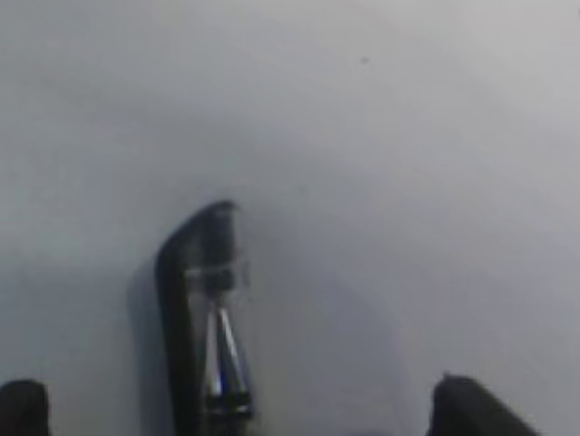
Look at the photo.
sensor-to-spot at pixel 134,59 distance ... 12.6 centimetres
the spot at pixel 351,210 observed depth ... 13.0 centimetres
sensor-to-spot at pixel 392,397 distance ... 12.9 centimetres
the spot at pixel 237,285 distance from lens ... 12.4 centimetres
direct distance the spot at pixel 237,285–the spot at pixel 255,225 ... 1.0 centimetres
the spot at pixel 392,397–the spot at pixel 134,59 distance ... 6.2 centimetres
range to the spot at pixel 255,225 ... 12.8 centimetres
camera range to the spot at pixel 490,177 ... 13.2 centimetres
